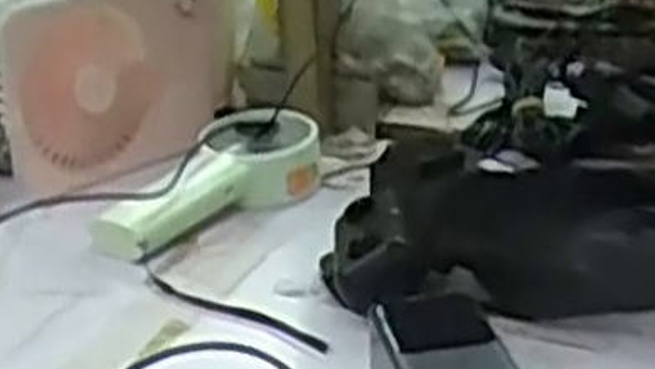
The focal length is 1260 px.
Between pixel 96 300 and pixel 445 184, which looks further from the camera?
pixel 445 184

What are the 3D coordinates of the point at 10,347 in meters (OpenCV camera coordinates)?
(-0.170, 0.088, 0.684)

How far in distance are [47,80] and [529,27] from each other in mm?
451

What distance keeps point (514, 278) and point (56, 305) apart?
0.263 meters

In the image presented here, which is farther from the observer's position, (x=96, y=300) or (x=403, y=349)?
(x=96, y=300)

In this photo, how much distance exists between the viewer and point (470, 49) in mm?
1036

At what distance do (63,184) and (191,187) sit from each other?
4.39 inches

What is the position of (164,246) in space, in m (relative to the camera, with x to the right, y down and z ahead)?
(-0.099, 0.038, 0.769)

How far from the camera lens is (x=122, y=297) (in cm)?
73.3

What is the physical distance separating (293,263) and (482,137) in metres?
0.239

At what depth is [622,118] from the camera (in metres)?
0.907

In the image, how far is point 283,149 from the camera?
83.9 cm

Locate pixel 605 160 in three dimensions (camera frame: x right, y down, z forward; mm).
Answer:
(206, -18, 931)

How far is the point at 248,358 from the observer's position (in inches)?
24.93

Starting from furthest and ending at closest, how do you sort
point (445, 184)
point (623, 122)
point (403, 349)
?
1. point (623, 122)
2. point (445, 184)
3. point (403, 349)

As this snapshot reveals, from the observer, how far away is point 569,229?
0.791m

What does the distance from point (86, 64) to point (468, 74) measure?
0.321 meters

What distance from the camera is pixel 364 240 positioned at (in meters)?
0.672

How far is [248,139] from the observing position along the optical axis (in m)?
0.835

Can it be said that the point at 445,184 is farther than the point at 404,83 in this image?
No

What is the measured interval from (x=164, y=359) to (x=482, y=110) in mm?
412

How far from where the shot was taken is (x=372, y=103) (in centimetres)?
95.8

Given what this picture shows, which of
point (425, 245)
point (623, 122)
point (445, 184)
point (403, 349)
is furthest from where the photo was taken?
point (623, 122)
